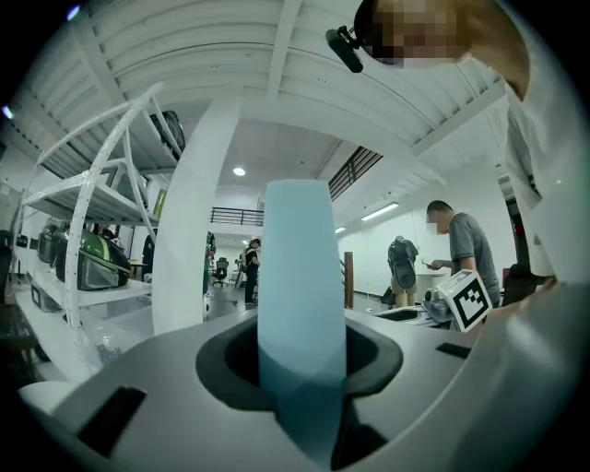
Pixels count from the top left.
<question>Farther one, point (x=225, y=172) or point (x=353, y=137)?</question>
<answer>Point (x=225, y=172) lies farther out.</answer>
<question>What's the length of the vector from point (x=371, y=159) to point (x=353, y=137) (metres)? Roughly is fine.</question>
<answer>Best guess: 1.6 m.</answer>
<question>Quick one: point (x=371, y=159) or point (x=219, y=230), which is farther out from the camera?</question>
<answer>My answer is point (x=219, y=230).</answer>
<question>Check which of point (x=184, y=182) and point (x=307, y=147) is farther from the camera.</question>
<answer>Looks like point (x=307, y=147).</answer>
